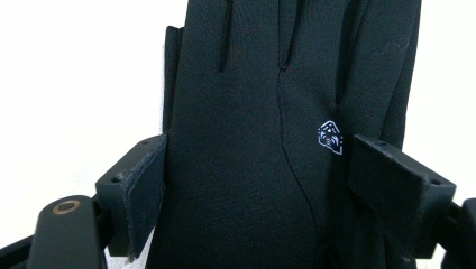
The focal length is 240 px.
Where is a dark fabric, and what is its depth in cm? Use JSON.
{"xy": [294, 70], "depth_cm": 10.9}
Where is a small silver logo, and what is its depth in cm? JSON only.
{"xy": [331, 138], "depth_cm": 10.4}
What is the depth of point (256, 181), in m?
0.093
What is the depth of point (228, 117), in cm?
9.9
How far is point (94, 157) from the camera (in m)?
0.120
